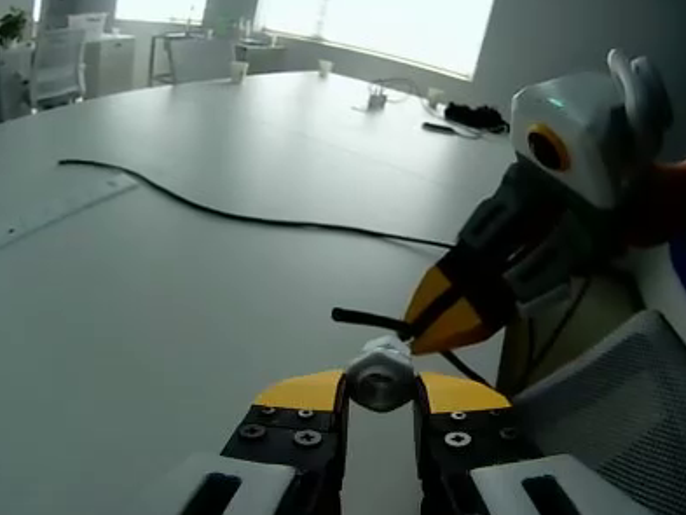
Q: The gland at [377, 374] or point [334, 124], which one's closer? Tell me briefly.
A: It's the gland at [377, 374].
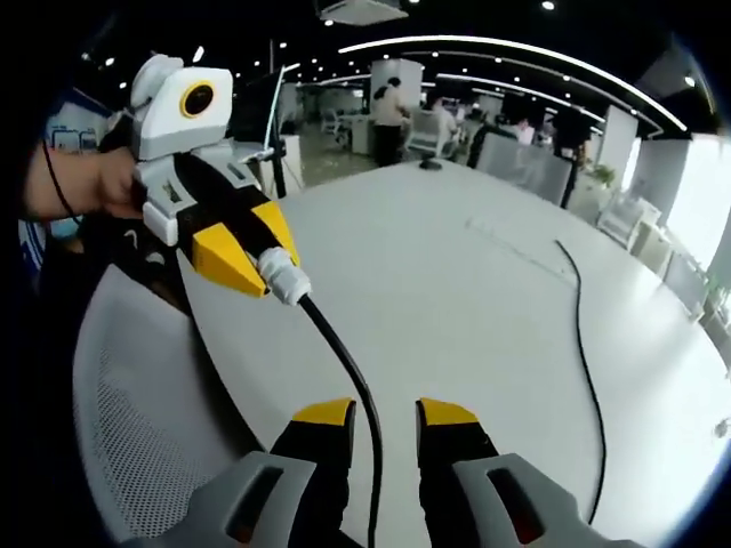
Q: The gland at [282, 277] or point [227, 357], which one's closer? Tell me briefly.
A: It's the gland at [282, 277].
